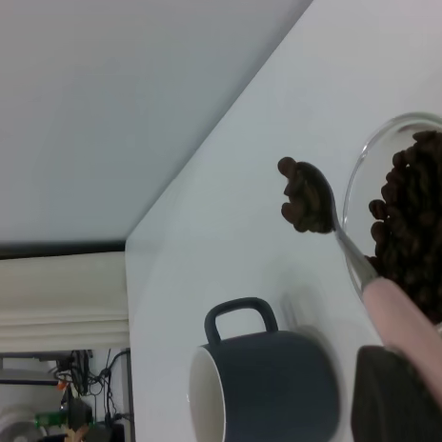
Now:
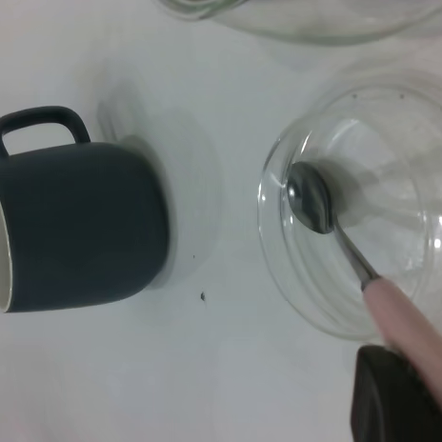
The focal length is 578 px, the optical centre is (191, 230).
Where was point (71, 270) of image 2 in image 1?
[266, 437]
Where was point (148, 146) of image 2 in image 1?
[325, 337]
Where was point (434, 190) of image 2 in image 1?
out of view
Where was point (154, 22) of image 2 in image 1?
[337, 251]
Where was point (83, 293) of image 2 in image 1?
out of view
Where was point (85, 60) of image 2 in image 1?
[273, 257]
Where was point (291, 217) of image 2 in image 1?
out of view
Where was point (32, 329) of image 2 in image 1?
out of view
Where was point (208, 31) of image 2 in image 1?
hidden
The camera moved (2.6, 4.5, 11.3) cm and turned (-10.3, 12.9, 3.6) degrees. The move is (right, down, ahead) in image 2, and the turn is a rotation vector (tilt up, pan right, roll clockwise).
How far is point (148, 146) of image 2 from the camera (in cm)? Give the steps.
Match in image 1: (325, 337)
Lens distortion: small
With the camera's turn undone = (325, 337) rotated by (10.3, -12.9, -3.6) degrees = (194, 226)
Disparity in y = 226 - 146 = 80 px
Pixels from centre = 226 - 230 = -4 px
Depth = (focal length × move down - pixels from centre × move ahead) / disparity = (578 × 4.5 - (-4) × 11.3) / 80 = (2601 - (-45.2)) / 80 = 2646.2 / 80 = 33.1 cm
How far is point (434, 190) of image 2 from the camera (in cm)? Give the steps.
Match in image 1: out of view, so can't triangulate
Depth ≈ 17.9 cm
